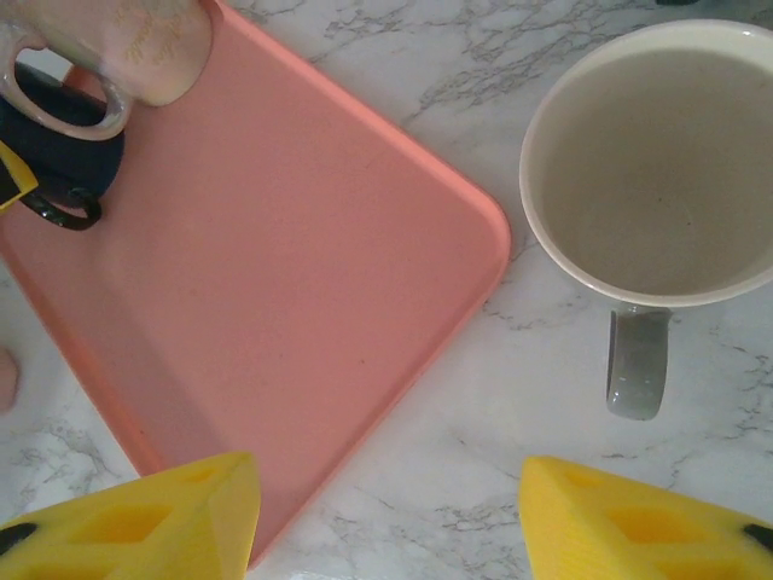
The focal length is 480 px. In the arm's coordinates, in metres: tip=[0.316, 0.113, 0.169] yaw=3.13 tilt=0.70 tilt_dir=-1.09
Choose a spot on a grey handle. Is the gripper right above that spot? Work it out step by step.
Grey handle: at (638, 369)
Going straight down, the gripper lands at: (507, 418)
Error right in the image: about 0.052 m
Error up in the image: about 0.022 m
Image right, in the arm's axes = (cos(yaw), sin(yaw)) = (cos(3.13), sin(3.13)) = (-1.000, 0.012)
Image up, in the arm's axes = (-sin(yaw), cos(yaw)) = (-0.012, -1.000)
Move = error right * image right + error up * image up = 0.052 * (-1.000, 0.012) + 0.022 * (-0.012, -1.000) = (-0.052, -0.021) m
Target = tip + move = (0.316, 0.113) + (-0.052, -0.021) = (0.264, 0.092) m
Length of the move = sqrt((-0.052)^2 + (-0.021)^2) = 0.056 m
Lined up (within 0.02 m)? 0.056 >= 0.02, so no
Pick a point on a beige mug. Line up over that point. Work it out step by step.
Beige mug: at (146, 50)
Going straight down, the gripper lands at: (507, 418)
Error right in the image: about -0.211 m
Error up in the image: about 0.228 m
Image right, in the arm's axes = (cos(yaw), sin(yaw)) = (cos(3.13), sin(3.13)) = (-1.000, 0.012)
Image up, in the arm's axes = (-sin(yaw), cos(yaw)) = (-0.012, -1.000)
Move = error right * image right + error up * image up = -0.211 * (-1.000, 0.012) + 0.228 * (-0.012, -1.000) = (0.208, -0.231) m
Target = tip + move = (0.316, 0.113) + (0.208, -0.231) = (0.524, -0.118) m
Length of the move = sqrt(0.208^2 + (-0.231)^2) = 0.311 m
Lined up already (within 0.02 m)? 0.311 >= 0.02, so no
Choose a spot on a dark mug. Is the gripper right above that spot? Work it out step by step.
Dark mug: at (60, 150)
Going straight down, the gripper lands at: (507, 418)
Error right in the image: about -0.286 m
Error up in the image: about 0.174 m
Image right, in the arm's axes = (cos(yaw), sin(yaw)) = (cos(3.13), sin(3.13)) = (-1.000, 0.012)
Image up, in the arm's axes = (-sin(yaw), cos(yaw)) = (-0.012, -1.000)
Move = error right * image right + error up * image up = -0.286 * (-1.000, 0.012) + 0.174 * (-0.012, -1.000) = (0.284, -0.177) m
Target = tip + move = (0.316, 0.113) + (0.284, -0.177) = (0.600, -0.064) m
Length of the move = sqrt(0.284^2 + (-0.177)^2) = 0.335 m
Lined up (within 0.02 m)? 0.335 >= 0.02, so no
